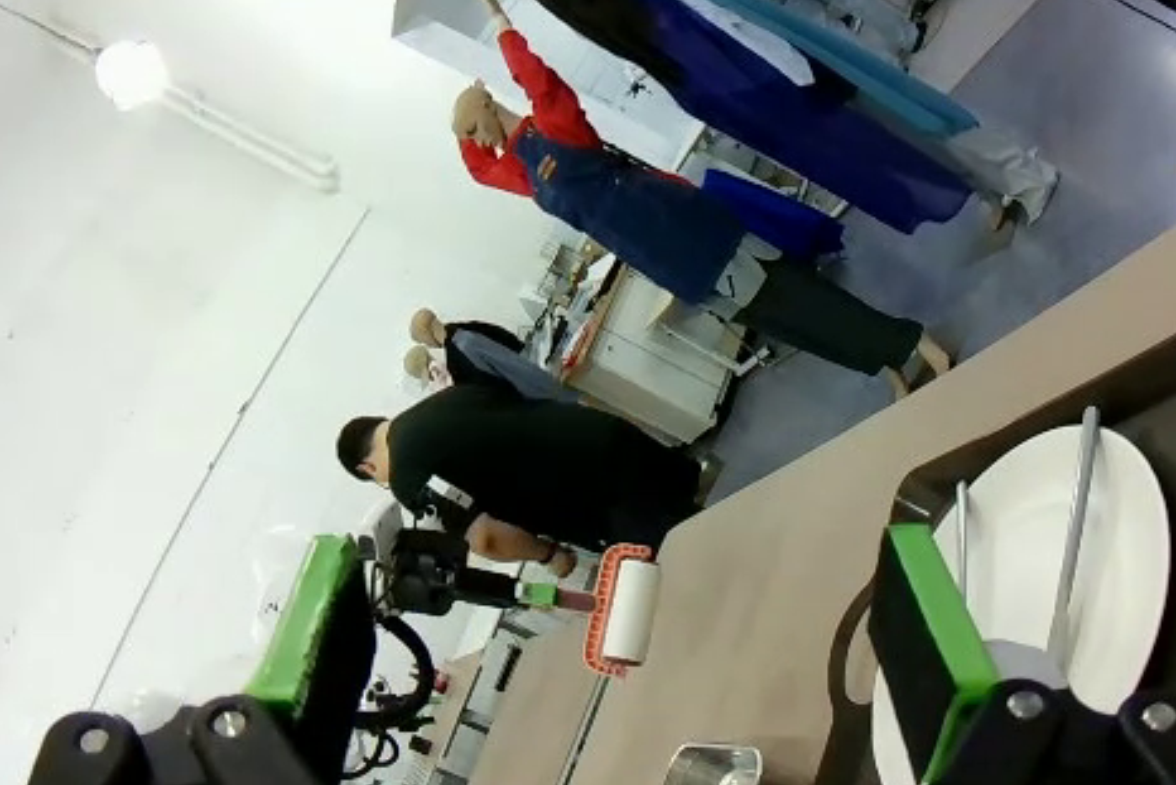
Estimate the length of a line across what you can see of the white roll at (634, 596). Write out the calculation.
Actual span: about 10.1 cm
Edges: (622, 660), (641, 560)
Span in pixels = sqrt((641 - 622)^2 + (660 - 560)^2) = 102 px
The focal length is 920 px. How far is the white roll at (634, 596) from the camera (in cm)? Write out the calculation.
Depth = focal length * actual span / span in pixels = 920 * 10.1 / 102 = 91.1 cm
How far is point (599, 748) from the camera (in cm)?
112.8
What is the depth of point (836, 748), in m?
0.586
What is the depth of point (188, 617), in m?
4.059
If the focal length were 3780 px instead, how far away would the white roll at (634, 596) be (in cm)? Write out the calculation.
Depth = focal length * actual span / span in pixels = 3780 * 10.1 / 102 = 374.3 cm
